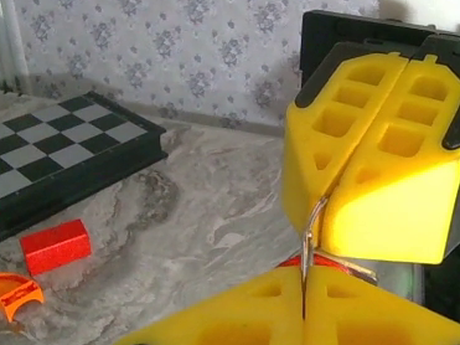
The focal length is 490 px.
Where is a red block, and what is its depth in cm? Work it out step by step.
Pixel: (50, 248)
Opposite edges: (50, 228), (62, 265)
Size in the image = √((62 - 50)² + (265 - 228)²) = 39 px
Actual size ≈ 3.9 cm
Depth = focal length · actual size / size in the image = 490 · 3.9 / 39 = 49.0 cm
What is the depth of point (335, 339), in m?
0.068
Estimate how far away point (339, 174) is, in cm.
11.8
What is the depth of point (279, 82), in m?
0.796
